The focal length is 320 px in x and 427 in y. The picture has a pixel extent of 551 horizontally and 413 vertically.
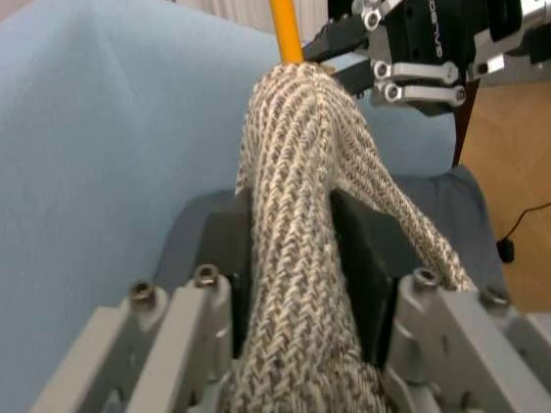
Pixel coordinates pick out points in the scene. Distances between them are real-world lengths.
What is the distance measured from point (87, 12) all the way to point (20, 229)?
0.946 ft

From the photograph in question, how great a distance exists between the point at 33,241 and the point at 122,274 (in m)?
0.163

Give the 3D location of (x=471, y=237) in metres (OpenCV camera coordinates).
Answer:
(0.320, 0.038, 0.524)

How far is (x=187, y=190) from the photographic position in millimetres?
687

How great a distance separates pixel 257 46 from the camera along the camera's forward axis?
1.795ft

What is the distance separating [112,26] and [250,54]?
0.236 m

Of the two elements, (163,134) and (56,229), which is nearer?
(56,229)

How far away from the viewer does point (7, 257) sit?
0.377 m

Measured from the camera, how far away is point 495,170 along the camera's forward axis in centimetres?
104.6

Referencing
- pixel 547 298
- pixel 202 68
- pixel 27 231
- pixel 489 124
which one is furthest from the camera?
pixel 489 124

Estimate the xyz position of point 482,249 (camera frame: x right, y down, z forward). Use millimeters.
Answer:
(333, 51, 514)

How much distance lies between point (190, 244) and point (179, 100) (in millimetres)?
214

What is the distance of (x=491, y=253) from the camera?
0.511 meters

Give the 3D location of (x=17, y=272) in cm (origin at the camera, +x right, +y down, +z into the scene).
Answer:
(-33.1, 6.3, 38.6)

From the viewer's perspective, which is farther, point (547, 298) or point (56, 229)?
point (547, 298)

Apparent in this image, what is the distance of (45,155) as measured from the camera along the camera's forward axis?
0.429 meters

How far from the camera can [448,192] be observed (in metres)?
0.571

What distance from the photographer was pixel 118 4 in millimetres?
526

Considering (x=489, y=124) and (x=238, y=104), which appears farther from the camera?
(x=489, y=124)

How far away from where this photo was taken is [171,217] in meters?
0.683

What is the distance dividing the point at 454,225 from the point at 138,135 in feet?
1.906

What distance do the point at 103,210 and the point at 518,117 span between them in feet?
4.461

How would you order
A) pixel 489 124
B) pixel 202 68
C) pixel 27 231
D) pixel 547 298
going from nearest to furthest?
pixel 27 231 → pixel 202 68 → pixel 547 298 → pixel 489 124
